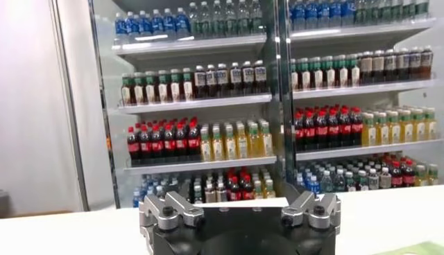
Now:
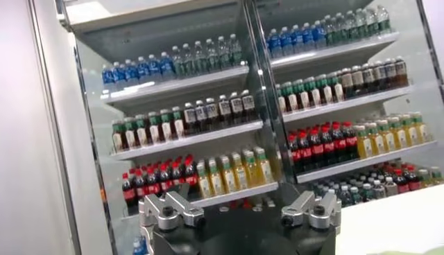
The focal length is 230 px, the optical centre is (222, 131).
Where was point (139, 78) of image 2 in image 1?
[153, 33]
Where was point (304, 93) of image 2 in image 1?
[319, 72]
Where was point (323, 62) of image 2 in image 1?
[346, 40]
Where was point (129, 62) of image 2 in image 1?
[143, 14]
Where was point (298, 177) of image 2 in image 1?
[297, 154]
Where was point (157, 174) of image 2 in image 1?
[161, 132]
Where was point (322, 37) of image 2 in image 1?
[350, 13]
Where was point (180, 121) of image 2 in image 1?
[189, 83]
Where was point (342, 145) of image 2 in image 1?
[346, 130]
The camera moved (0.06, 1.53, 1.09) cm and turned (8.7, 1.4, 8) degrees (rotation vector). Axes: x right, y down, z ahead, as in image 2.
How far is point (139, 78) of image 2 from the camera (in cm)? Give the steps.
Same point in image 1: (153, 33)
Lens distortion: small
With the camera's turn undone = (153, 33) rotated by (-8.7, -1.4, -8) degrees = (140, 82)
Shift in y = 82 − 78 = 4 px, too small to triangulate
Depth ≈ 140.7 cm
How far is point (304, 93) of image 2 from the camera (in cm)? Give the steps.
Same point in image 1: (319, 72)
Lens distortion: small
With the camera's turn undone = (319, 72) rotated by (-8.7, -1.4, -8) degrees = (303, 96)
Shift in y = 96 − 93 = 3 px, too small to triangulate
Depth ≈ 138.5 cm
